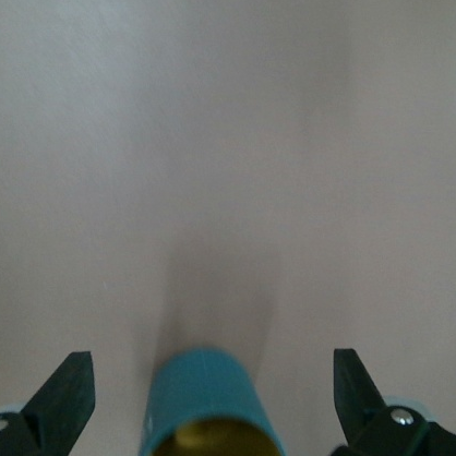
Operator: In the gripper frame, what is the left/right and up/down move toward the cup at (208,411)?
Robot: left: 6 millimetres, then down: 55 millimetres
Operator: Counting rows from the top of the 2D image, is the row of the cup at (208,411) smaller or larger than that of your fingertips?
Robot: larger
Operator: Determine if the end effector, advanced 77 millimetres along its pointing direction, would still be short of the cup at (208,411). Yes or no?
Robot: no
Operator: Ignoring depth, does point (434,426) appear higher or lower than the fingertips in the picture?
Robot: lower
